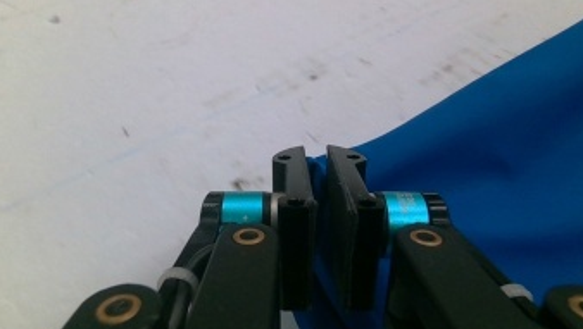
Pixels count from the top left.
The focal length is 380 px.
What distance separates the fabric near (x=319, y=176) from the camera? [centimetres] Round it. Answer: 12 cm
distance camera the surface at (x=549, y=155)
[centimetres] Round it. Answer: 16 cm
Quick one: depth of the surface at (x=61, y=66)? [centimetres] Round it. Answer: 19 cm
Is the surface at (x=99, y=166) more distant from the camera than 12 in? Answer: Nope
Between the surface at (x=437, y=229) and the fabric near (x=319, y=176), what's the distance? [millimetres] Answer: 49 mm
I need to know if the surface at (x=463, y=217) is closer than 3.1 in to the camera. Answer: Nope
